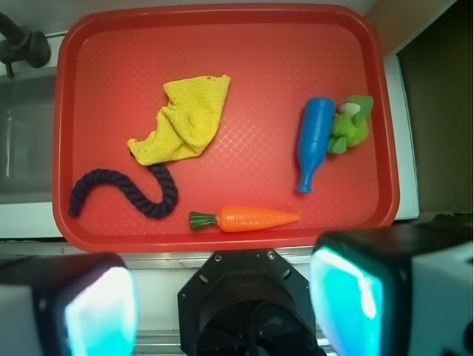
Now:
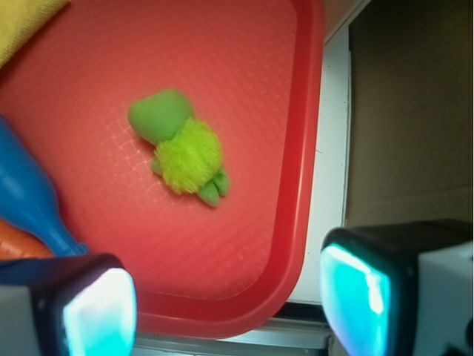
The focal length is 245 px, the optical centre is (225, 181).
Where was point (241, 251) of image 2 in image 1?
[363, 197]
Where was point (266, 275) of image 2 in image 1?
[379, 207]
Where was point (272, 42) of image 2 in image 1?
[349, 70]
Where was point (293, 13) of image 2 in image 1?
[356, 44]
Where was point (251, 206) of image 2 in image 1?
[363, 173]
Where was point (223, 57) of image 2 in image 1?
[324, 91]
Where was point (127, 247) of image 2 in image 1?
[308, 208]
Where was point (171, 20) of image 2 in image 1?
[289, 78]
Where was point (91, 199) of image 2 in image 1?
[284, 190]
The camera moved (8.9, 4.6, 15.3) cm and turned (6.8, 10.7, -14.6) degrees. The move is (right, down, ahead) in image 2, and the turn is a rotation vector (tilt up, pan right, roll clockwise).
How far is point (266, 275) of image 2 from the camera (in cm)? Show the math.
Match in image 1: (379, 207)
Lens distortion: too large to triangulate
Estimated depth ≈ 16.1 cm
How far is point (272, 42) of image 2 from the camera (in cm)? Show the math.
Match in image 1: (349, 70)
Lens distortion: too large to triangulate
Estimated depth ≈ 19.5 cm
